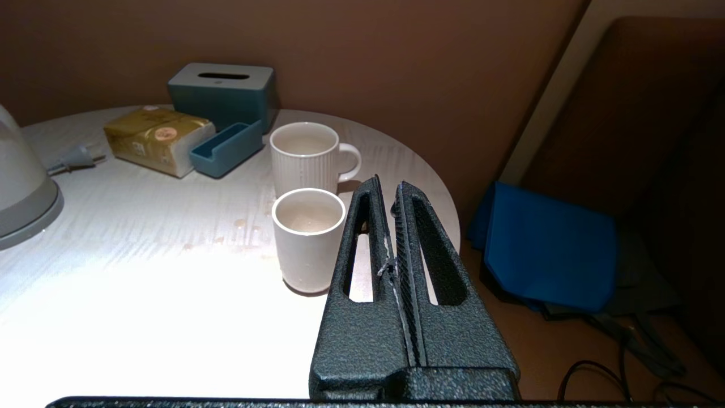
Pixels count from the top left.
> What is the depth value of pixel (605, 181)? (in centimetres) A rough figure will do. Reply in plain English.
The camera is separated from pixel (605, 181) by 81 centimetres.
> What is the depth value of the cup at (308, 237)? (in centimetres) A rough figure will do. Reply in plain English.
The camera is separated from the cup at (308, 237) by 34 centimetres.
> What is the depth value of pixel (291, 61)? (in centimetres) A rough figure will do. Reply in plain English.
The camera is separated from pixel (291, 61) by 70 centimetres.
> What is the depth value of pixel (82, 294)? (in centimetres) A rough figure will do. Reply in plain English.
The camera is separated from pixel (82, 294) by 38 centimetres.
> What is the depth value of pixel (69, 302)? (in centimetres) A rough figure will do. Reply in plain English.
The camera is separated from pixel (69, 302) by 38 centimetres.
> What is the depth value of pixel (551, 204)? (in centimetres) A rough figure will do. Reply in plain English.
The camera is separated from pixel (551, 204) by 81 centimetres.
